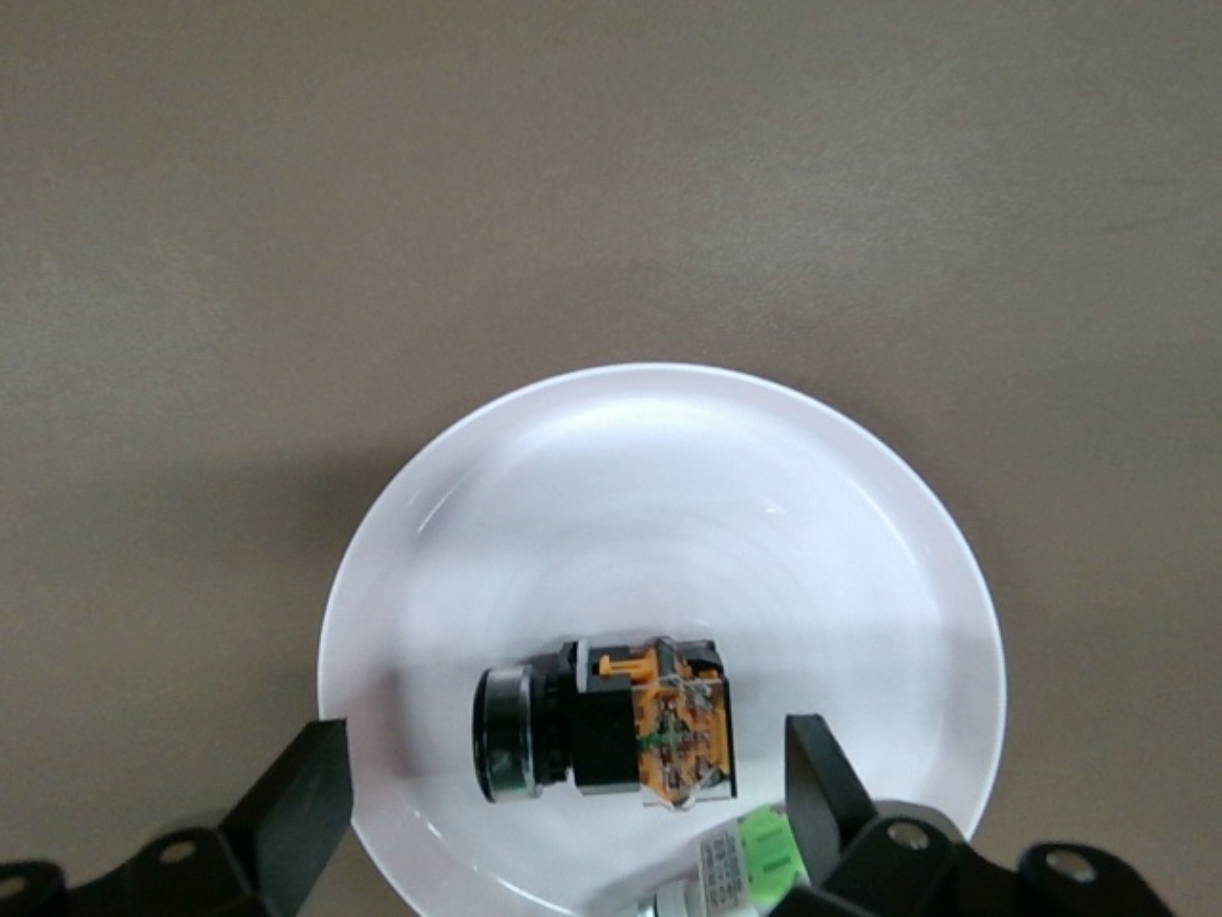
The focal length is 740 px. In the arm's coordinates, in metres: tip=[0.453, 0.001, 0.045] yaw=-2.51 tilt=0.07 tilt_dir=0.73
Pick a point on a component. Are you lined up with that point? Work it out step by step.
Component: at (631, 717)
Spot straight below the gripper: (580, 677)
Offset right in the image ≈ 0.013 m
Offset up in the image ≈ -0.008 m
Image right, in the arm's axes = (cos(yaw), sin(yaw)) = (cos(-2.51), sin(-2.51)) = (-0.807, -0.590)
Image up, in the arm's axes = (-sin(yaw), cos(yaw)) = (0.590, -0.807)
Move = offset right × image right + offset up × image up = 0.013 × (-0.807, -0.590) + (-0.008) × (0.590, -0.807) = (-0.015, -0.001) m
Target = tip + move = (0.453, 0.001) + (-0.015, -0.001) = (0.438, 0.000) m
Distance to move = √((-0.015)² + (-0.001)²) = 0.015 m
Lined up (within 0.02 m)? 0.015 < 0.02, so yes
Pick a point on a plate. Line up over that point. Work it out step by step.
Plate: at (634, 501)
Spot straight below the gripper: (580, 677)
Offset right in the image ≈ 0.014 m
Offset up in the image ≈ 0.043 m
Image right, in the arm's axes = (cos(yaw), sin(yaw)) = (cos(-2.51), sin(-2.51)) = (-0.807, -0.590)
Image up, in the arm's axes = (-sin(yaw), cos(yaw)) = (0.590, -0.807)
Move = offset right × image right + offset up × image up = 0.014 × (-0.807, -0.590) + 0.043 × (0.590, -0.807) = (0.014, -0.043) m
Target = tip + move = (0.453, 0.001) + (0.014, -0.043) = (0.467, -0.042) m
Distance to move = √(0.014² + (-0.043)²) = 0.045 m
Already lined up (within 0.02 m)? 0.045 ≥ 0.02, so no
